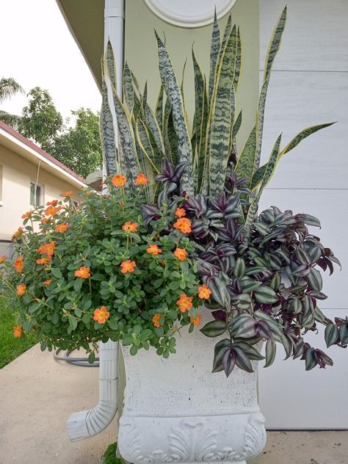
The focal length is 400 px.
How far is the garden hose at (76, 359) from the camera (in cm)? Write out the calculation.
Opposite edges: (53, 355), (99, 363)
True size ≈ 40.1 cm
Size in the image = √((99 − 53)² + (363 − 355)²) = 47 px
Distance = focal length × true size ÷ size in the image = 400 × 40.1 ÷ 47 = 341.3 cm
